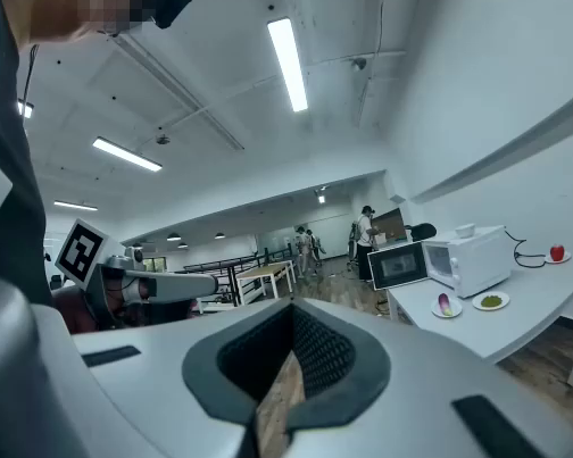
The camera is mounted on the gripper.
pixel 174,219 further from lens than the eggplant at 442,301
Yes
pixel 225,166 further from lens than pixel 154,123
Yes
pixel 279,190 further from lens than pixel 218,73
Yes
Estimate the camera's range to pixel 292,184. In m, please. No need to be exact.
3.2 metres
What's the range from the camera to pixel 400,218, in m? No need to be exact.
3.4 metres
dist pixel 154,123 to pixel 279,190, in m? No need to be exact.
2.6 metres
